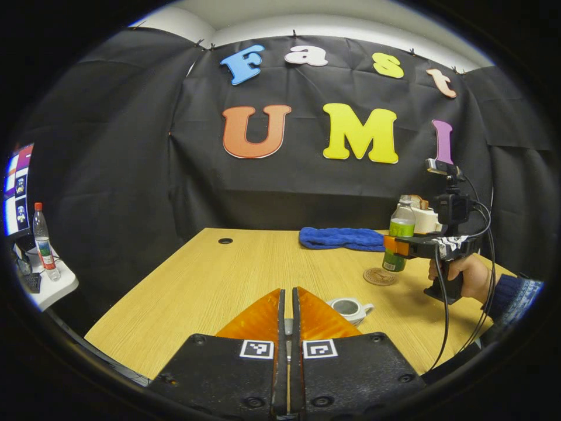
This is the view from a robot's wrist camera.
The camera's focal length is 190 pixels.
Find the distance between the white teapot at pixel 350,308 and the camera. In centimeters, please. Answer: 23.2 centimeters.
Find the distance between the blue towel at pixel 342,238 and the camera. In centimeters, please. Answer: 60.9 centimeters.
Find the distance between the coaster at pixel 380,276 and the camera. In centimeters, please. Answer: 40.0 centimeters.
